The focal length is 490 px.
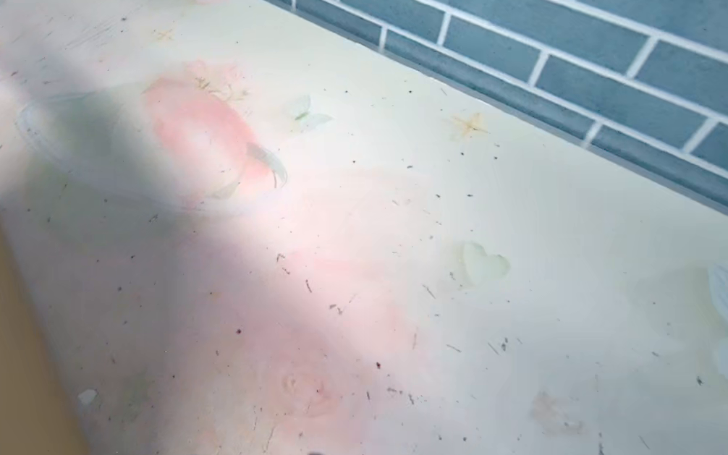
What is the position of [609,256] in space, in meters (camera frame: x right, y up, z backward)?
(0.172, -0.018, -0.417)

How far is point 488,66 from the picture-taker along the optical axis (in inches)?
20.03

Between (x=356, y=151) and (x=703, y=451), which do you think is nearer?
(x=703, y=451)

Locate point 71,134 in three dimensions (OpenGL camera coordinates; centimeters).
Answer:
(-27.5, 8.2, -41.0)

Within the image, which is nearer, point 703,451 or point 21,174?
point 703,451

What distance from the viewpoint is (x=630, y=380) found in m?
0.365

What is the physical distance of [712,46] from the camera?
0.410 metres

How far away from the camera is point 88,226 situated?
1.179 feet

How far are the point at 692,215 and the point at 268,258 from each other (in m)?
0.326

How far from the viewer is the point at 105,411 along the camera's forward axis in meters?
0.290

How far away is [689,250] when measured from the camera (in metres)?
0.428

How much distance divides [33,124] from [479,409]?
1.433 feet

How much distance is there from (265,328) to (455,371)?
0.414 feet

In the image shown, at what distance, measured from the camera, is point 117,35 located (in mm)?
497

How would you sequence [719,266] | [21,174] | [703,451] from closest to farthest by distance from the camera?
[703,451]
[21,174]
[719,266]

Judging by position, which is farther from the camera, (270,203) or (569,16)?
(569,16)

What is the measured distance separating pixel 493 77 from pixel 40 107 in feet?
1.474

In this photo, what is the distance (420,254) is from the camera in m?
0.393

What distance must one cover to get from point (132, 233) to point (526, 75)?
37.8 centimetres

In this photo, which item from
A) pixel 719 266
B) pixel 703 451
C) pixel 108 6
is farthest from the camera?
pixel 108 6

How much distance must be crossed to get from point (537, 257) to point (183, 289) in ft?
0.863

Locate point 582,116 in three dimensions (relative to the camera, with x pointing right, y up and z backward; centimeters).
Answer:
(18.6, 9.4, -49.5)

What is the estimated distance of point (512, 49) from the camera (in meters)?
0.487
